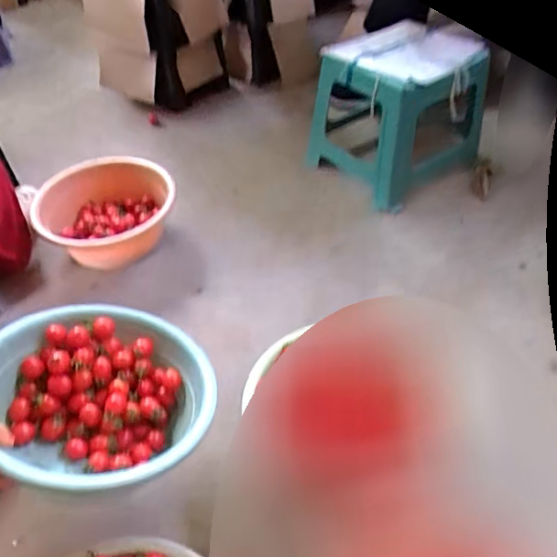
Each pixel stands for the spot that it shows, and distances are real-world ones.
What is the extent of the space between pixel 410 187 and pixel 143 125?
715mm

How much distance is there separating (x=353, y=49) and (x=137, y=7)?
0.517 meters

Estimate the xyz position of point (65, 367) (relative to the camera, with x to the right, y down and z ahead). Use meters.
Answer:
(-0.254, 0.106, 0.612)

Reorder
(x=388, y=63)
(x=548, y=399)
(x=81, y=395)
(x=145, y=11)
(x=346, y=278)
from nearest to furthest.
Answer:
(x=81, y=395)
(x=548, y=399)
(x=346, y=278)
(x=388, y=63)
(x=145, y=11)

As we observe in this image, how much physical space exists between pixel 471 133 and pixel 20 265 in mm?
954

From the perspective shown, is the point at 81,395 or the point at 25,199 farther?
the point at 25,199

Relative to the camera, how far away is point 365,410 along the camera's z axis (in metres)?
0.673

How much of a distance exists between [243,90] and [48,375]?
3.404 ft

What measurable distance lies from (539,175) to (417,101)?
0.284 m

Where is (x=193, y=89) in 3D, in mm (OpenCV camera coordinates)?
(-239, -533, 1449)

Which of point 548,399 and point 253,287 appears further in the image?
point 253,287

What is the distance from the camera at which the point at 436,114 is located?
3.474 feet

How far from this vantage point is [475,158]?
1.162 m

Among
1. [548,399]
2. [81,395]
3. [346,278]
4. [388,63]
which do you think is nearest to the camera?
[81,395]

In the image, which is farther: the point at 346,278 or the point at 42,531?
the point at 346,278

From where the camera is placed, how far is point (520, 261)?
3.040ft

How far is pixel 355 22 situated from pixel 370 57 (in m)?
0.560

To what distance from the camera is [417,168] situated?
3.530 feet

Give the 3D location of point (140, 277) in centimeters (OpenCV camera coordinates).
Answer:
(-25.9, -0.3, 96.6)

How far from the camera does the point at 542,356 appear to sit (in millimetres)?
800

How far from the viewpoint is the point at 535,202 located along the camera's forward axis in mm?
978

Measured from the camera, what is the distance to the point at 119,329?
66.1 cm

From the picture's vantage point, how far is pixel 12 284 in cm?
92.5
